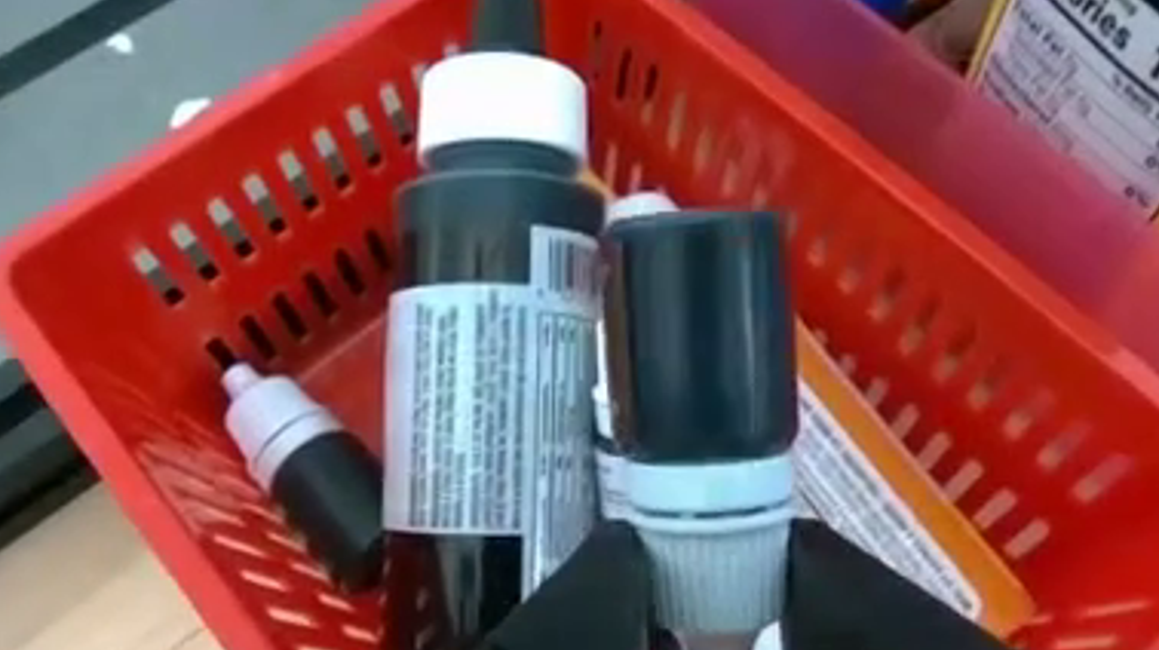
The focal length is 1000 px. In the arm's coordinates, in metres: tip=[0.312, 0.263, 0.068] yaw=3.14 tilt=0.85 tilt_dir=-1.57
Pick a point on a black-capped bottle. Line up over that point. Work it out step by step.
Black-capped bottle: at (697, 403)
Spot straight below the gripper: (706, 553)
Gap right in the picture ≈ -0.002 m
Gap up in the picture ≈ 0.008 m
Picture right, in the arm's axes = (cos(yaw), sin(yaw)) = (cos(3.14), sin(3.14)) = (-1.000, 0.002)
Picture up, in the arm's axes = (-sin(yaw), cos(yaw)) = (-0.002, -1.000)
Move = gap right × picture right + gap up × picture up = -0.002 × (-1.000, 0.002) + 0.008 × (-0.002, -1.000) = (0.002, -0.008) m
New position = tip + move = (0.312, 0.263) + (0.002, -0.008) = (0.314, 0.255) m
Distance to move = √(0.002² + (-0.008)²) = 0.008 m
Already lined up (within 0.02 m)? 0.008 < 0.02, so yes
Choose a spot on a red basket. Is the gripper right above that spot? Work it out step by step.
Red basket: at (240, 280)
Spot straight below the gripper: (706, 553)
Gap right in the picture ≈ -0.076 m
Gap up in the picture ≈ 0.063 m
Picture right, in the arm's axes = (cos(yaw), sin(yaw)) = (cos(3.14), sin(3.14)) = (-1.000, 0.002)
Picture up, in the arm's axes = (-sin(yaw), cos(yaw)) = (-0.002, -1.000)
Move = gap right × picture right + gap up × picture up = -0.076 × (-1.000, 0.002) + 0.063 × (-0.002, -1.000) = (0.076, -0.063) m
New position = tip + move = (0.312, 0.263) + (0.076, -0.063) = (0.388, 0.200) m
Distance to move = √(0.076² + (-0.063)²) = 0.099 m
Lined up (within 0.02 m)? 0.099 ≥ 0.02, so no
